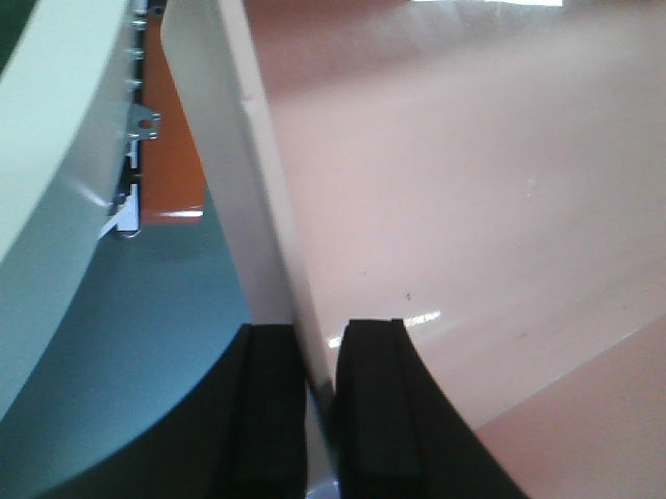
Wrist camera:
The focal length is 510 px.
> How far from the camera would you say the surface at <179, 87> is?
15.8 centimetres
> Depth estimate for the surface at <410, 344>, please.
10.0 centimetres
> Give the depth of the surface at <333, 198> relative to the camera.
18.8 centimetres
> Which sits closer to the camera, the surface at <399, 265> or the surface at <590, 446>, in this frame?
the surface at <399, 265>
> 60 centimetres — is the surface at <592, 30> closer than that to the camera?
yes
